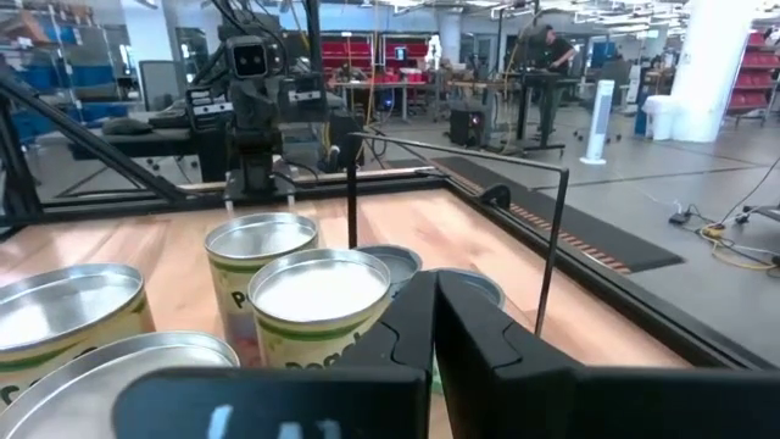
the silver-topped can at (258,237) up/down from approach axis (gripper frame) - down by 4.2 cm
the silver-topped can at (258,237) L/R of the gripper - left
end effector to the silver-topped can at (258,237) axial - 13.9 cm
